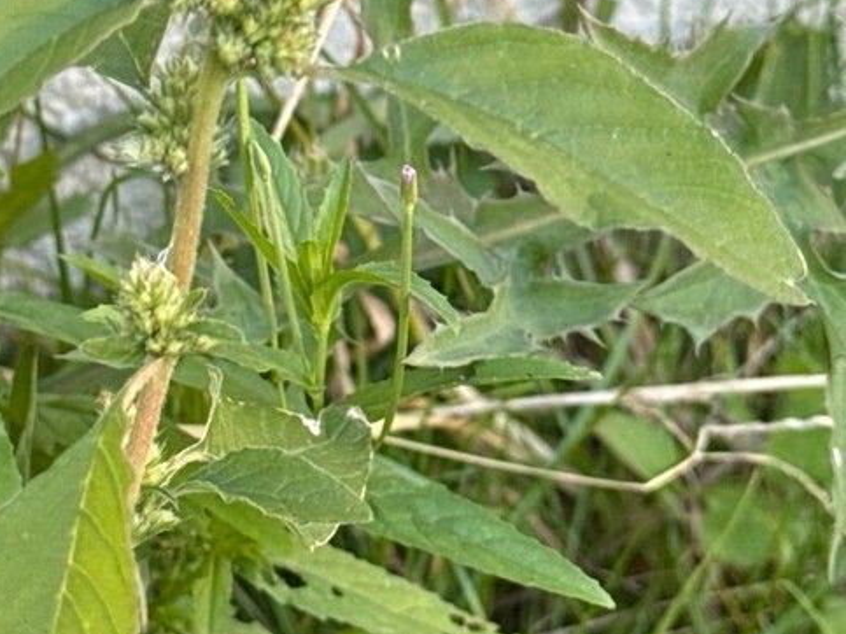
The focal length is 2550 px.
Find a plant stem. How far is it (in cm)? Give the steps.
Pixel: (177, 261)
Opposite edges: (135, 496), (216, 62)
Apparent span = sqrt((216 - 135)**2 + (496 - 62)**2) = 441 px
Physical span ~ 6.8 cm
Distance from the camera = focal length * physical span / apparent span = 2550 * 6.8 / 441 = 39.3 cm
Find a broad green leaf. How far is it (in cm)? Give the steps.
Pixel: (592, 140)
Opposite edges: (403, 42), (803, 263)
Apparent span = sqrt((803 - 403)**2 + (263 - 42)**2) = 457 px
Physical span ~ 6.9 cm
Distance from the camera = focal length * physical span / apparent span = 2550 * 6.9 / 457 = 38.5 cm
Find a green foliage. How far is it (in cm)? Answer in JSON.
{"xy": [44, 622], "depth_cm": 34.5}
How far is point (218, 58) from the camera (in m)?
0.39
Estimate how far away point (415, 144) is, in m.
0.54
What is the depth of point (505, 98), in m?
0.39
